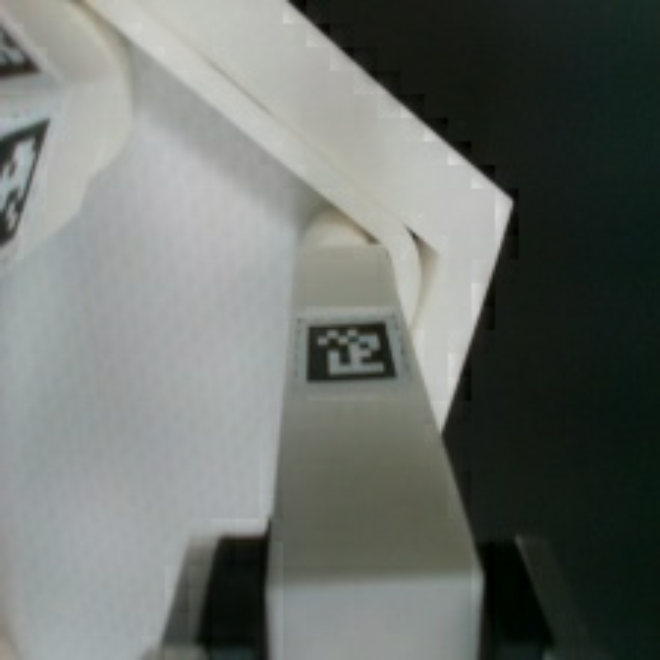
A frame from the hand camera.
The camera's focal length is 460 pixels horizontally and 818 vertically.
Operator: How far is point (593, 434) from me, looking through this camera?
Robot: 21.5 cm
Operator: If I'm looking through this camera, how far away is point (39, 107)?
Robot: 11.6 cm
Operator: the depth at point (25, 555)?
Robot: 20.6 cm
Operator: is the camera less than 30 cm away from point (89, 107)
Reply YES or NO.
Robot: YES
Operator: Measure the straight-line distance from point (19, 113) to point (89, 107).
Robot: 3.4 cm
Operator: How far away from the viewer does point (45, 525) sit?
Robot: 20.3 cm
